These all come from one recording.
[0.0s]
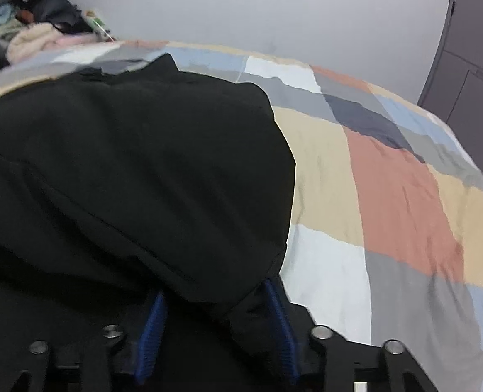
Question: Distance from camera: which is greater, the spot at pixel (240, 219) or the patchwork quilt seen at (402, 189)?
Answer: That would be the patchwork quilt seen at (402, 189).

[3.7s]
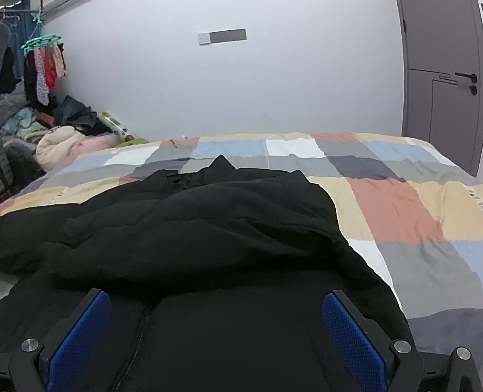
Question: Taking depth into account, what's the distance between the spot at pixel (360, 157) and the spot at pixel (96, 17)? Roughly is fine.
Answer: I'd say 217 cm.

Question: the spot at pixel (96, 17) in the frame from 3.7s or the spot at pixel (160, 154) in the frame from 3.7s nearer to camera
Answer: The spot at pixel (160, 154) in the frame from 3.7s is closer to the camera.

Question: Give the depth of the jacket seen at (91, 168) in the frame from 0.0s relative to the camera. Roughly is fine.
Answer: 10 cm or so.

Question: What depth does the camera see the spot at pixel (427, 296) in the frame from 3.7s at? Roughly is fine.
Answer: It's roughly 26 cm from the lens.

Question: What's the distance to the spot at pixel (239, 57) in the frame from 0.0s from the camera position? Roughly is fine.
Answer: Close to 64 cm.

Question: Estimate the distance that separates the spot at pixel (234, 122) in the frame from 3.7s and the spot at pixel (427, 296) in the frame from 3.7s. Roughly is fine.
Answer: It's about 179 cm.

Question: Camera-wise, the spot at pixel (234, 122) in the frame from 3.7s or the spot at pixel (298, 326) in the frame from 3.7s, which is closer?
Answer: The spot at pixel (298, 326) in the frame from 3.7s is closest.

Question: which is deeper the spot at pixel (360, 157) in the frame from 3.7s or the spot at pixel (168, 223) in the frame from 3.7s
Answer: It would be the spot at pixel (360, 157) in the frame from 3.7s.

